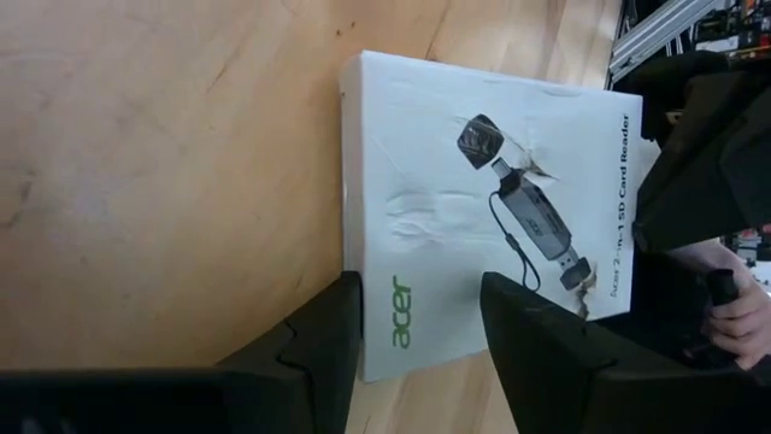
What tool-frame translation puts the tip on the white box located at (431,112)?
0.0 in right, 1.9 in up, 0.1 in forward
